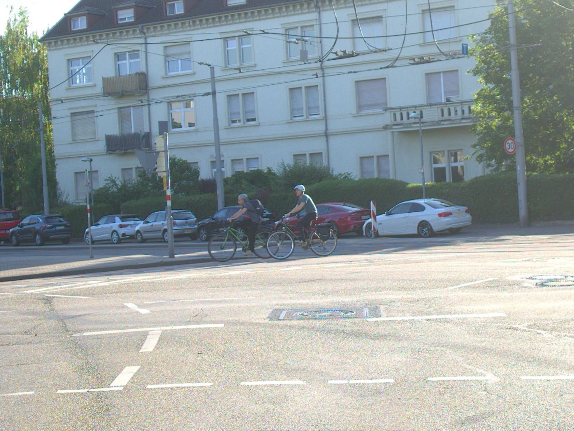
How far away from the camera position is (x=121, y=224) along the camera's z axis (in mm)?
60752

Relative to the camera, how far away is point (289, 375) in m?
9.87

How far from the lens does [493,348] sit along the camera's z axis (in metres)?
11.1

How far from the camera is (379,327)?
505 inches

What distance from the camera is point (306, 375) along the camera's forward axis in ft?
32.4

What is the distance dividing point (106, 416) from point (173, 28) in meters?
70.4

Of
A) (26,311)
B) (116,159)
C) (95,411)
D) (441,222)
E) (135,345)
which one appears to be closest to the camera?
(95,411)

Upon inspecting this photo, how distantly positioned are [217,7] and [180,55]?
3852 millimetres

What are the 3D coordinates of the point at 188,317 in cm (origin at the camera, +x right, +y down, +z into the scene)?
(-116, 119, 1455)

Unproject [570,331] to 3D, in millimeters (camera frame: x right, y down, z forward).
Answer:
(2770, 1122, 11974)

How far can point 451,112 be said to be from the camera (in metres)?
66.2

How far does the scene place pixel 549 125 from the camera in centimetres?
4794

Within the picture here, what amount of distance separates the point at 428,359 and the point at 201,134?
219ft

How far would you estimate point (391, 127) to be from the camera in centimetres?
6986

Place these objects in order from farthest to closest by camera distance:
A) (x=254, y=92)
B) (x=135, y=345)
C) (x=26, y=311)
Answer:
(x=254, y=92) > (x=26, y=311) > (x=135, y=345)

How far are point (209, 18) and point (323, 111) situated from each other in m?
9.70

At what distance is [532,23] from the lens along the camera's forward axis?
47.7 metres

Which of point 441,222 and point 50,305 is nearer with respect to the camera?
point 50,305

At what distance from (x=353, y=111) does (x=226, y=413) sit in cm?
6335

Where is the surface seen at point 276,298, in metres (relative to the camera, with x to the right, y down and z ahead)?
(-0.14, 1.11, 16.51)

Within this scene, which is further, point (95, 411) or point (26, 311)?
point (26, 311)

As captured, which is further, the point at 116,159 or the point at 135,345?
the point at 116,159

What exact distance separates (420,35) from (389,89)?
3577mm
